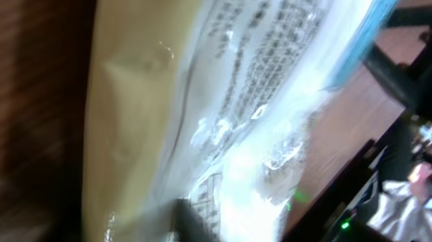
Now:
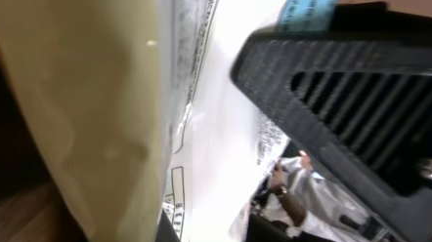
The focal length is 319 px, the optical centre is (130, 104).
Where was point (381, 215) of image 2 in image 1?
moved
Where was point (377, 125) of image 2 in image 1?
out of view
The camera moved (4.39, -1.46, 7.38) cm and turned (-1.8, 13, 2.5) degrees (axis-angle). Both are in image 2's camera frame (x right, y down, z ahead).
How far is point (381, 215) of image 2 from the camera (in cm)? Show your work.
In image 1: it moved, so can't triangulate
Estimated depth ≈ 9.3 cm
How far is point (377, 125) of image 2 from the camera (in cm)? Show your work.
In image 1: out of view, so can't triangulate
Estimated depth ≈ 8.4 cm
